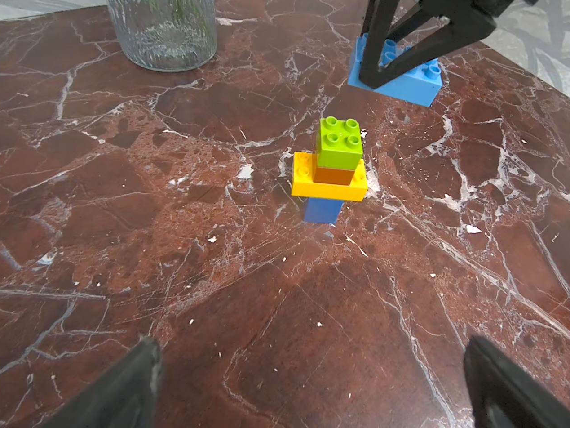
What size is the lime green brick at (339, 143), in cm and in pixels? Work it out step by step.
Physical size ≈ 3.7 cm
Endpoints: (337, 169), (342, 120)
Apparent size = sqrt((342 - 337)^2 + (169 - 120)^2) = 49 px
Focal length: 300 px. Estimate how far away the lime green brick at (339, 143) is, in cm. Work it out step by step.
Distance = focal length * physical size / apparent size = 300 * 3.7 / 49 = 22.7 cm
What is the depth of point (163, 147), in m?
0.318
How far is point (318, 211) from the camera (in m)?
0.287
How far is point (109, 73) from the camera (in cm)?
37.2
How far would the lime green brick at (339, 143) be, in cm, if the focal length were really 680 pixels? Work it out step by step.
Distance = focal length * physical size / apparent size = 680 * 3.7 / 49 = 51.3 cm
